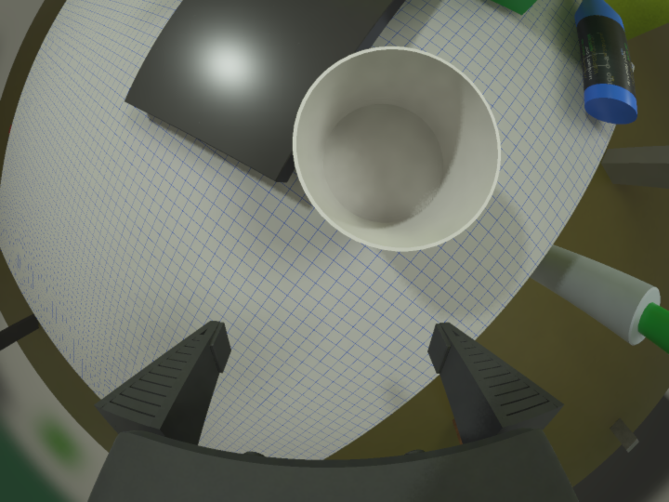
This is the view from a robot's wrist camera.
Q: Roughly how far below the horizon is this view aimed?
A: About 76°
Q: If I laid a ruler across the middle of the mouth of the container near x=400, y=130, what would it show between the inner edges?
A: About 9.7 centimeters
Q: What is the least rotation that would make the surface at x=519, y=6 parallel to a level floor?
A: About 90°
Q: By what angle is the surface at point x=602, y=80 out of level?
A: About 64°
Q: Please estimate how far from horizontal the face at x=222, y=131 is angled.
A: About 0°
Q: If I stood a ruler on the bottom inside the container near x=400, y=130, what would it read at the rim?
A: About 9.1 centimeters
